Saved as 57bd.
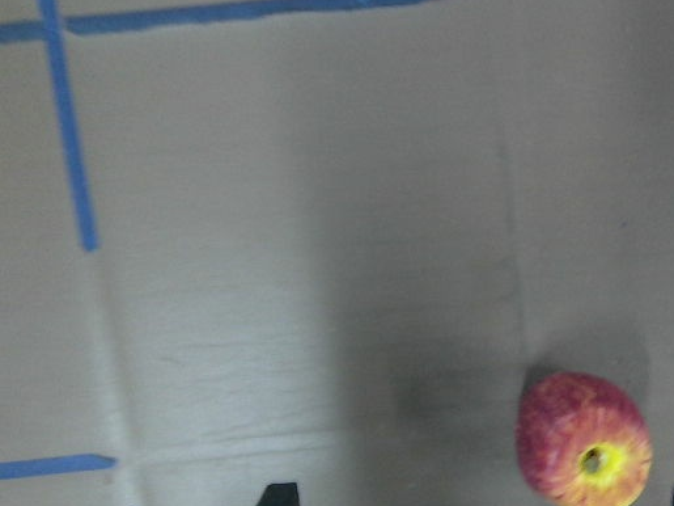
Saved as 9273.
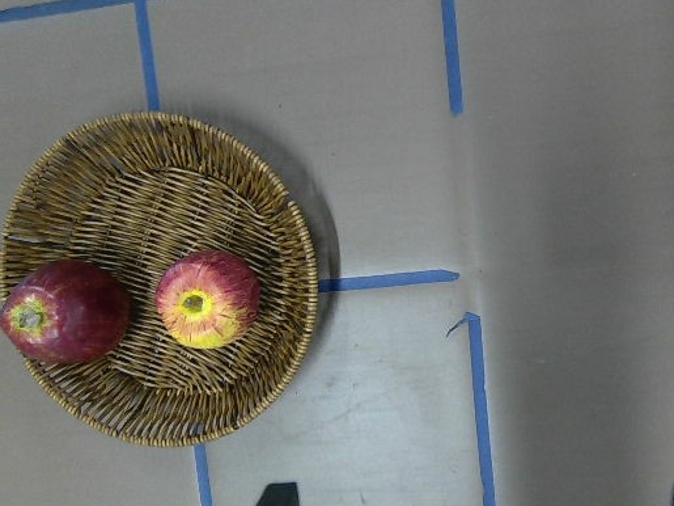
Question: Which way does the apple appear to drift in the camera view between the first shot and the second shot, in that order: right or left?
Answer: left

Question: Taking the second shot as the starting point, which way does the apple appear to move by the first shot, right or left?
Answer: right

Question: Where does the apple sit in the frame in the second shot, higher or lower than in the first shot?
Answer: higher

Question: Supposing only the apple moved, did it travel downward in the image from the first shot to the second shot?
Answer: no

